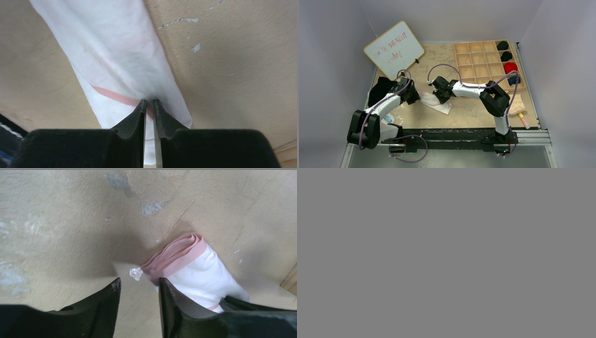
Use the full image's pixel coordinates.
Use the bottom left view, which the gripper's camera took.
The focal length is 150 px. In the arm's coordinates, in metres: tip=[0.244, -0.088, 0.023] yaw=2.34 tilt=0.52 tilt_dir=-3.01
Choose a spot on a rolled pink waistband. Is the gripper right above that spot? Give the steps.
Rolled pink waistband: at (177, 254)
Spot straight below the gripper: (138, 271)
Gap right in the image ≈ 0.039 m
Gap up in the image ≈ 0.021 m
Image right, in the arm's axes = (cos(yaw), sin(yaw)) = (cos(2.34), sin(2.34)) = (-0.696, 0.718)
Image up, in the arm's axes = (-sin(yaw), cos(yaw)) = (-0.718, -0.696)
Move = gap right × image right + gap up × image up = 0.039 × (-0.696, 0.718) + 0.021 × (-0.718, -0.696) = (-0.042, 0.013) m
New position = tip + move = (0.244, -0.088) + (-0.042, 0.013) = (0.202, -0.075) m
Distance to move = √((-0.042)² + 0.013²) = 0.044 m
Lined up (within 0.02 m)? 0.044 ≥ 0.02, so no
